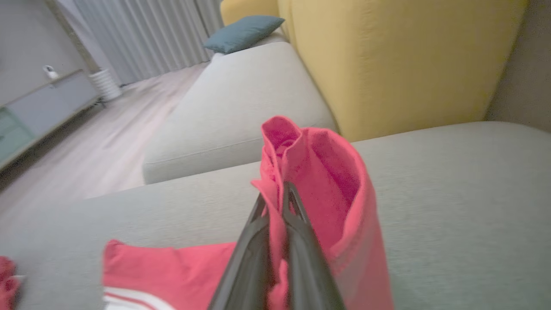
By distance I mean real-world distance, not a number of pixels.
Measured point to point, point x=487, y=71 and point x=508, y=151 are 0.199 m apart.
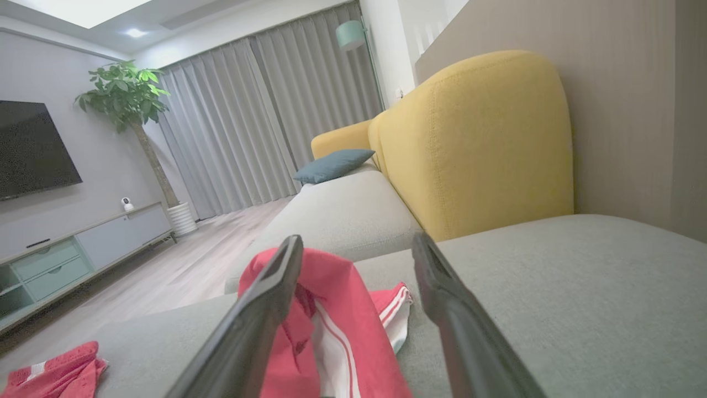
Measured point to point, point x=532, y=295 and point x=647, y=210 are 0.349 m apart.
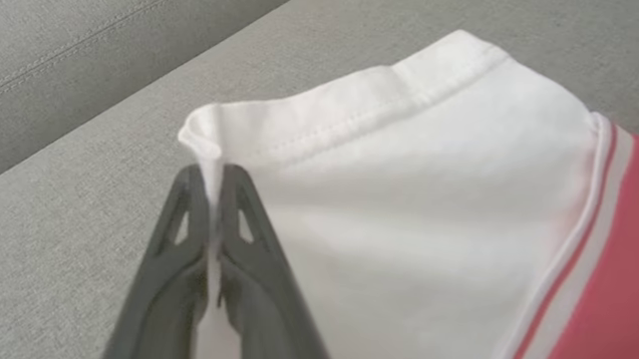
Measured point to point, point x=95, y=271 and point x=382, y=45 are 0.217 m apart.
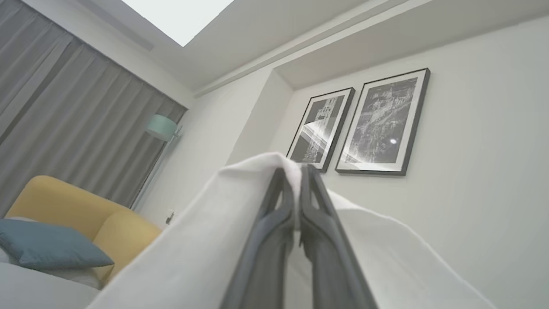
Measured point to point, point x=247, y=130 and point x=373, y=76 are 0.997 m apart.
